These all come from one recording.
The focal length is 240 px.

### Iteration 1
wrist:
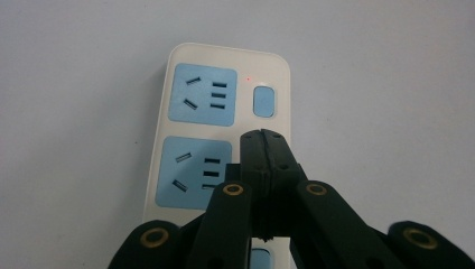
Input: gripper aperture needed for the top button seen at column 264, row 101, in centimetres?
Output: 1.2 cm
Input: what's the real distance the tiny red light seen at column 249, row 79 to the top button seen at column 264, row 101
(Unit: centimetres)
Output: 1.5 cm
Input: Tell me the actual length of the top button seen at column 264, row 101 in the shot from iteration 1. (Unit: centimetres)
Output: 1.8 cm

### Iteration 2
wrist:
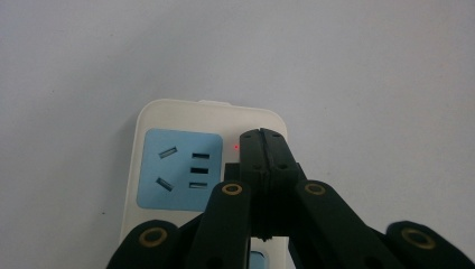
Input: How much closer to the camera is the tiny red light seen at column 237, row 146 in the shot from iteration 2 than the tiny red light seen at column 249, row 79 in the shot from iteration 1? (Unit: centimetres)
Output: 2.5 cm
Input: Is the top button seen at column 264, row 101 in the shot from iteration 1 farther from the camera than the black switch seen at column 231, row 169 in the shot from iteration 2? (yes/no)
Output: yes
